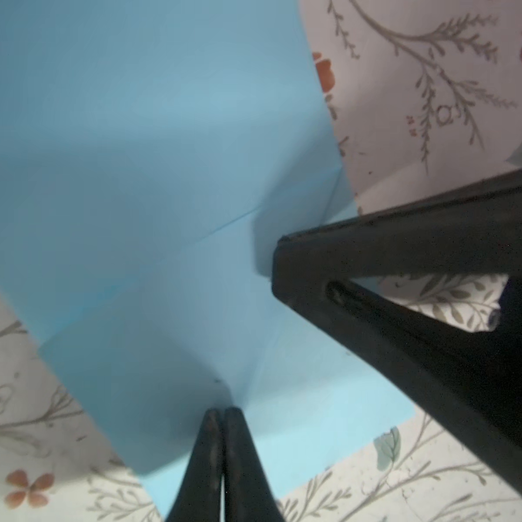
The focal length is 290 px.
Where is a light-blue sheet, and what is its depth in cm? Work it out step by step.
Location: (115, 142)
Endpoints: (3, 295), (314, 70)
Size in pixels = sqrt((314 - 3)**2 + (295 - 70)**2) = 384 px
Real size ~ 10.2 cm
Depth = focal length * real size / size in pixels = 290 * 10.2 / 384 = 7.7 cm
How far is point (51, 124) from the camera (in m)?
0.072
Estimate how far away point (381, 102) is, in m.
0.088
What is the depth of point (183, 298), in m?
0.087
